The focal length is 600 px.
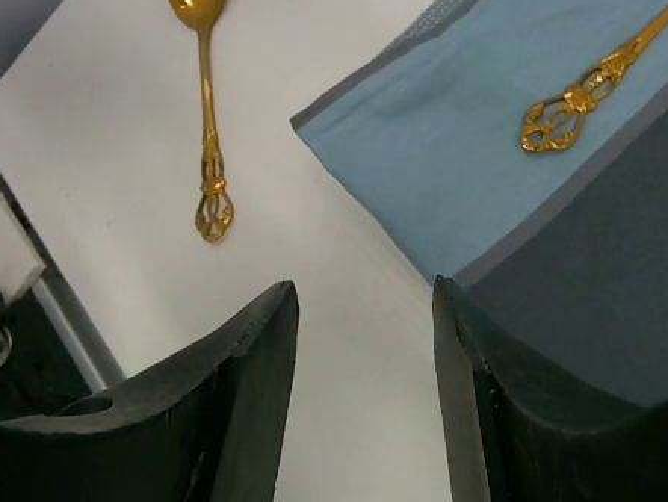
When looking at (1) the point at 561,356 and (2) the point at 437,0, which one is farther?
(2) the point at 437,0

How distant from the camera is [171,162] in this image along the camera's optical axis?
0.369 m

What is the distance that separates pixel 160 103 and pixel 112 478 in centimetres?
35.8

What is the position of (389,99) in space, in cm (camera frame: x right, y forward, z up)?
(2.7, 29.0, 7.5)

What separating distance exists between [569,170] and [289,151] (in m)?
0.151

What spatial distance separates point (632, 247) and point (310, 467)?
18.4cm

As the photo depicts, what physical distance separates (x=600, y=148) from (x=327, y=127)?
0.428 feet

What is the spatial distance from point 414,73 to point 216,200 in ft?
0.447

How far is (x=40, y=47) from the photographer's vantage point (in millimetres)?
440

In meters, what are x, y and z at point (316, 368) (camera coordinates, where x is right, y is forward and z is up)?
(-0.008, 0.307, -0.059)

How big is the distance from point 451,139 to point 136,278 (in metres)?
0.206

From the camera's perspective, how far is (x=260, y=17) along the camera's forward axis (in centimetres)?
35.5

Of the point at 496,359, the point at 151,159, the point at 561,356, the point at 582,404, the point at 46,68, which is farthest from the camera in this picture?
the point at 46,68

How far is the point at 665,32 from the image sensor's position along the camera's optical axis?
0.246 m

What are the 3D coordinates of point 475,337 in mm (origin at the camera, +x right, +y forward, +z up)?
(24, 101, -15)

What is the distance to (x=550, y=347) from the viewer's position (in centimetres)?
25.1

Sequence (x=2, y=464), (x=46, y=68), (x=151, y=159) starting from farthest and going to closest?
(x=46, y=68) > (x=151, y=159) > (x=2, y=464)

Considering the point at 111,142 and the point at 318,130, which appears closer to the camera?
the point at 318,130

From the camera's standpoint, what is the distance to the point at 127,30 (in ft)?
1.321

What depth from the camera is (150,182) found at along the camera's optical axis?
375mm

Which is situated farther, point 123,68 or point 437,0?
point 123,68

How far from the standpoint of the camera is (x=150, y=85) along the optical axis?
0.386 m

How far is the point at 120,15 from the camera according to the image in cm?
40.8
